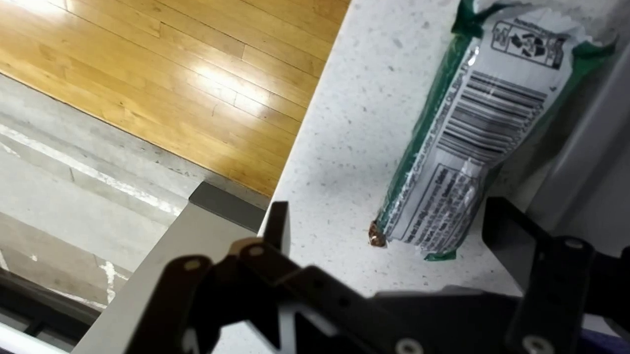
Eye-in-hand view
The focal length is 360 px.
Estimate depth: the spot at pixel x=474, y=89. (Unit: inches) 4.8 inches
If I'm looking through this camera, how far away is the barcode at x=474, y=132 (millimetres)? 128 millimetres
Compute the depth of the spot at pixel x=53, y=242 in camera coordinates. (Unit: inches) 86.8 inches
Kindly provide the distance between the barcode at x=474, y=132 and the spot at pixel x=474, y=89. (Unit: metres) 0.016 metres
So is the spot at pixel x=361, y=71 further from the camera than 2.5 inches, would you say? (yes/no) Yes
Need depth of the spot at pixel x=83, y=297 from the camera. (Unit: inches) 103.1 inches
